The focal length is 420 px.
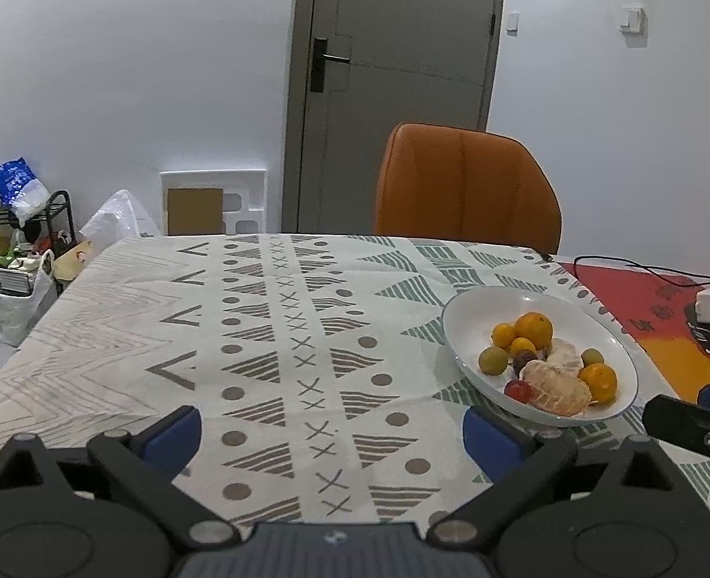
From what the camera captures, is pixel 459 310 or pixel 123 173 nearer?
pixel 459 310

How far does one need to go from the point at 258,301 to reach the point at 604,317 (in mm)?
421

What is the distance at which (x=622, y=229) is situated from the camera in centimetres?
102.6

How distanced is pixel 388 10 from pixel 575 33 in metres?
0.759

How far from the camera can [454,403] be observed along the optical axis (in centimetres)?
32.7

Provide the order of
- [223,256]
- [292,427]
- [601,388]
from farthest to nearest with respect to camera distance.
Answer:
[223,256] > [601,388] > [292,427]

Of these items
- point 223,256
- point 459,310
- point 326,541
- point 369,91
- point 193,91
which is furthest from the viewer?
point 369,91

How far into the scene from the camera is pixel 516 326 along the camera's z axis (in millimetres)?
400

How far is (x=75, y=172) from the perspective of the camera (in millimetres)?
1493

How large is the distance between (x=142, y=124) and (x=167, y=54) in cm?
31.7

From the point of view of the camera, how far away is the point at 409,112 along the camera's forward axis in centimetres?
167.8

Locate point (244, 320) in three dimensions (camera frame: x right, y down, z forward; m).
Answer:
(-0.107, 0.030, 0.395)

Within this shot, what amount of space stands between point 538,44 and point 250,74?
114.1 centimetres

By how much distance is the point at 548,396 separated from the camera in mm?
316

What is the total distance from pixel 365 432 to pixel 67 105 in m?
1.846

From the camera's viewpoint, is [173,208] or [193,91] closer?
[193,91]

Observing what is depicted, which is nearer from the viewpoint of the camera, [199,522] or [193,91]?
[199,522]

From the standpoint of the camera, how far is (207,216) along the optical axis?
1674 mm

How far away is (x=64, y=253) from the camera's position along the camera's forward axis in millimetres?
1517

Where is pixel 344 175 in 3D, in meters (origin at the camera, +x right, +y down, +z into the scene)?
(-0.043, -0.490, 1.765)

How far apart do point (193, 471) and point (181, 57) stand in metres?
1.661

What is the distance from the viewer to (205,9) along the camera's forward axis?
4.284ft

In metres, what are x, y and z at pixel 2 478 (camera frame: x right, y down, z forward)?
(-0.074, 0.039, 0.057)
